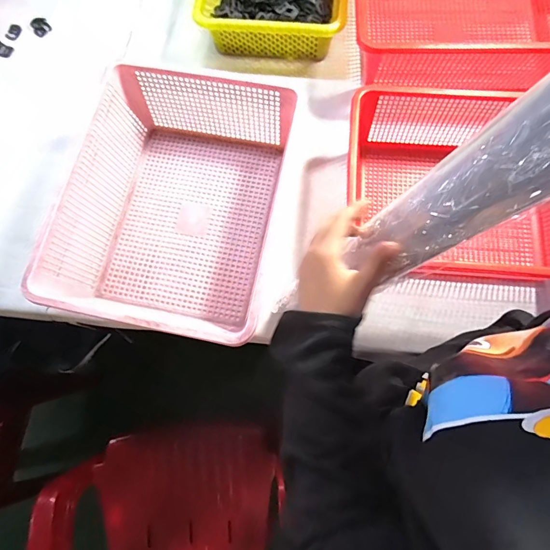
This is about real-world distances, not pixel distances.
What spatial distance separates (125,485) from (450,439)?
0.860m

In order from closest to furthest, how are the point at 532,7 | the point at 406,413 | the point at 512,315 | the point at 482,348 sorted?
the point at 482,348, the point at 406,413, the point at 512,315, the point at 532,7

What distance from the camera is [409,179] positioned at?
2.114ft

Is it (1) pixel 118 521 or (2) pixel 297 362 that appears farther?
(1) pixel 118 521

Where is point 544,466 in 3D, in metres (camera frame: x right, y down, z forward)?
(0.119, 0.084, 0.169)

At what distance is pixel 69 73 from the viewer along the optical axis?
725mm

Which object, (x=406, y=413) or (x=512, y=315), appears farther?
(x=512, y=315)

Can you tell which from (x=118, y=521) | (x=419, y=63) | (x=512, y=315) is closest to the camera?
(x=512, y=315)

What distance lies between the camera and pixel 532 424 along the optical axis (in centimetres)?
19.0

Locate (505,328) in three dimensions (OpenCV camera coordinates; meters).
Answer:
(0.298, 0.069, 0.496)

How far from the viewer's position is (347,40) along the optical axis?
0.711 m

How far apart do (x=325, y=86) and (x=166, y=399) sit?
1.085 m

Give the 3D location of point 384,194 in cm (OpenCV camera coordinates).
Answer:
(18.3, -13.4, 64.3)

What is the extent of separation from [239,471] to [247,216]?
590mm

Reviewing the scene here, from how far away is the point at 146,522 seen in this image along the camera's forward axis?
2.764 ft

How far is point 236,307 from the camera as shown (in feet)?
1.942

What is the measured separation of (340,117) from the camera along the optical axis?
2.178 feet

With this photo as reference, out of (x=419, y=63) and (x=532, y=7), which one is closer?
(x=419, y=63)

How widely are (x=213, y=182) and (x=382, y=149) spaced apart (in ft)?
0.966

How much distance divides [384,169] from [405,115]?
8.9cm

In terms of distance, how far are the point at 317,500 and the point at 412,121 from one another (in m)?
0.552

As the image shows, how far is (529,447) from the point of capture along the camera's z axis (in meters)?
0.180

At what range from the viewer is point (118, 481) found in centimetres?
85.6
